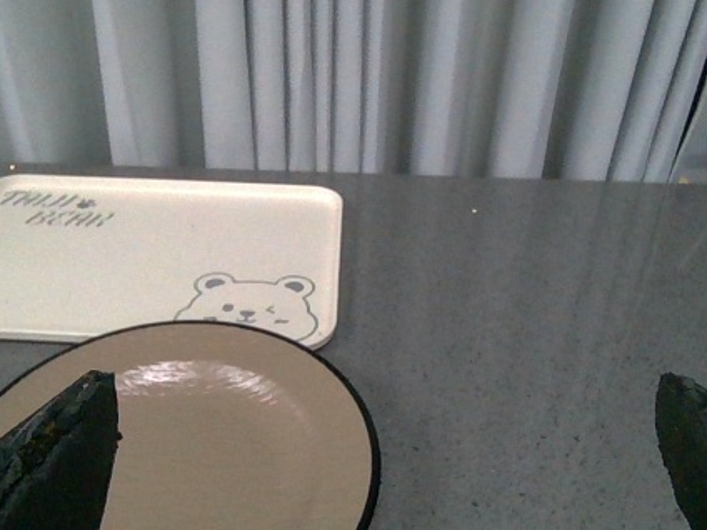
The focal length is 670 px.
Can you tell me which is farther away, pixel (60, 510) or pixel (537, 420)? Answer: pixel (537, 420)
Determine whether pixel (330, 475) or pixel (182, 315) is closer to the camera. Answer: pixel (330, 475)
What's the camera's distance to pixel (397, 340)? Answer in millimeters. Answer: 498 millimeters
How far is pixel (547, 470) from pixel (330, 475)? Answer in millimeters. Answer: 134 millimeters
what is distance of pixel (72, 0) to the camera
Answer in millimeters. Answer: 677 millimeters
Depth reading at pixel (547, 470)? Answer in millimeters. Answer: 398 millimeters
